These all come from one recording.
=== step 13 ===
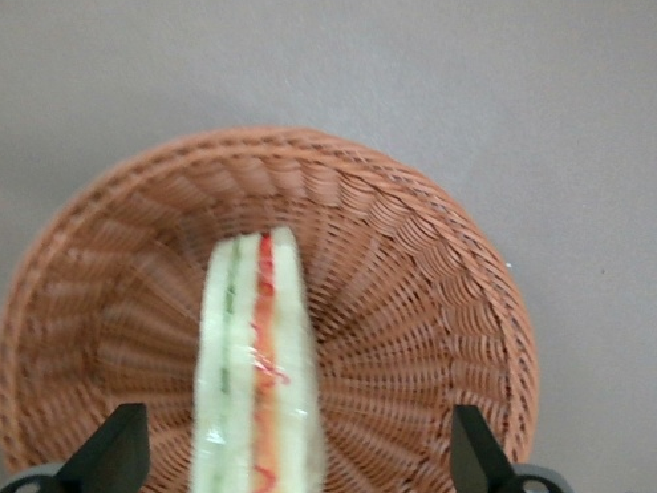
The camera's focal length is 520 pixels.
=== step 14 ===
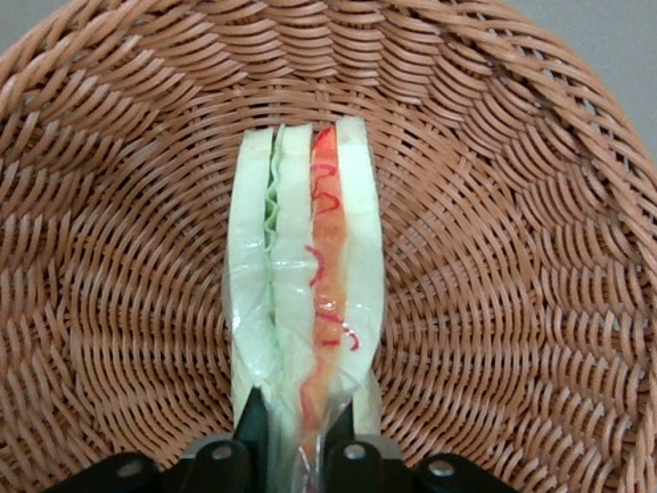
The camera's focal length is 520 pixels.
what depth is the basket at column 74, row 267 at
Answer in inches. It's about 9.1 inches away.
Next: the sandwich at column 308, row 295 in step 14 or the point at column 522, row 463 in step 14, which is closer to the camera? I'd say the sandwich at column 308, row 295 in step 14.
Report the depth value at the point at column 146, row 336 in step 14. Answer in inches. That's 9.2 inches.
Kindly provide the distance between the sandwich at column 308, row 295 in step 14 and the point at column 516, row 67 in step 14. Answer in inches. The distance is about 3.9 inches.
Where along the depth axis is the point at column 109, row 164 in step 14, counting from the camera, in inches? The depth is 8.6 inches.
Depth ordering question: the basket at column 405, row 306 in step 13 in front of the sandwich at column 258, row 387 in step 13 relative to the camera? no
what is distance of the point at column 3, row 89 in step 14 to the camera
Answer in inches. The point at column 3, row 89 in step 14 sits about 6.8 inches away.
